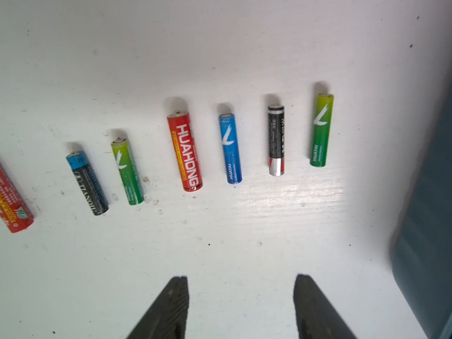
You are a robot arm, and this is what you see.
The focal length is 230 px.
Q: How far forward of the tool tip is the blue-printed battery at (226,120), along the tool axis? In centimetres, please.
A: Approx. 7 cm.
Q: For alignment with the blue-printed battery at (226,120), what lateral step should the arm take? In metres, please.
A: 0.01 m to the left.
